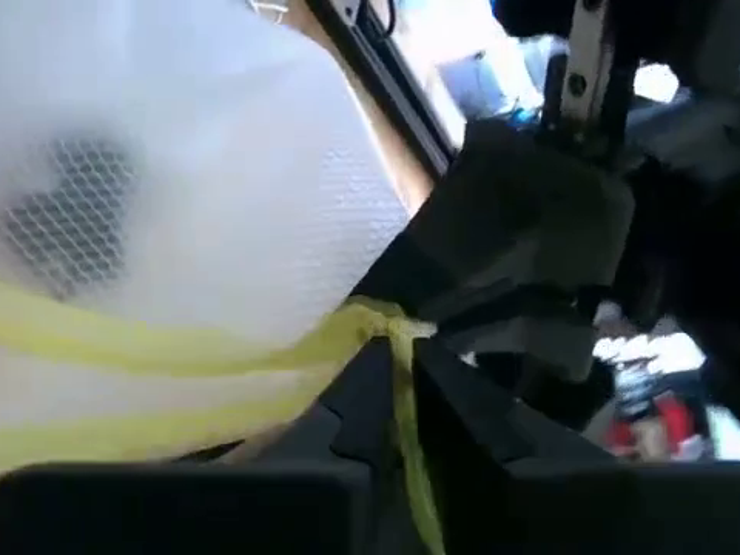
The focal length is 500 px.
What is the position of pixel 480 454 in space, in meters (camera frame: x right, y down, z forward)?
(0.014, 0.023, 0.064)

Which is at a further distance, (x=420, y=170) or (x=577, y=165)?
(x=420, y=170)

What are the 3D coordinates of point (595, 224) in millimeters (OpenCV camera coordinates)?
(59, -14, 131)

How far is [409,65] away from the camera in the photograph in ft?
1.815

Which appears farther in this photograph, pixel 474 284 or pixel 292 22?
pixel 292 22

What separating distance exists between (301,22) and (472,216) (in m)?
0.350

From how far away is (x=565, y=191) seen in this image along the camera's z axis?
0.134 meters

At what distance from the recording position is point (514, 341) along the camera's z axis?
0.156 meters

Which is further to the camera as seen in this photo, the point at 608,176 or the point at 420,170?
the point at 420,170

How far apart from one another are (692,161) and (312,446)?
0.444 feet

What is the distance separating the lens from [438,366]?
89 millimetres

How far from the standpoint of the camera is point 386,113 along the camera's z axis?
20.57 inches

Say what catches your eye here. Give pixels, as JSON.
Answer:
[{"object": "yellow trim cord", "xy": [373, 329]}]

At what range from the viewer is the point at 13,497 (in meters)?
0.035

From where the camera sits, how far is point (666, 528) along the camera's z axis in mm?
38

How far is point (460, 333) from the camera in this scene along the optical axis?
0.474 ft

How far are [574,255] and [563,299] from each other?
2.1 centimetres

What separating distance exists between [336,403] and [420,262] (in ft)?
0.228
